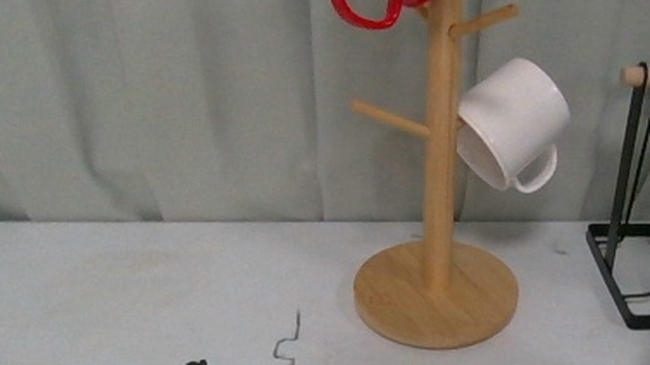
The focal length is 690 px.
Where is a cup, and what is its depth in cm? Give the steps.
Position in the image: (514, 114)
Endpoints: (472, 167), (559, 91)
Apparent size = sqrt((559 - 472)^2 + (167 - 91)^2) = 116 px
True size ≈ 8.1 cm
Depth = focal length * true size / apparent size = 690 * 8.1 / 116 = 48.2 cm
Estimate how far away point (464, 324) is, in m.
0.491
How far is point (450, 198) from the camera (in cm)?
48.3
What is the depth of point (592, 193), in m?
0.619
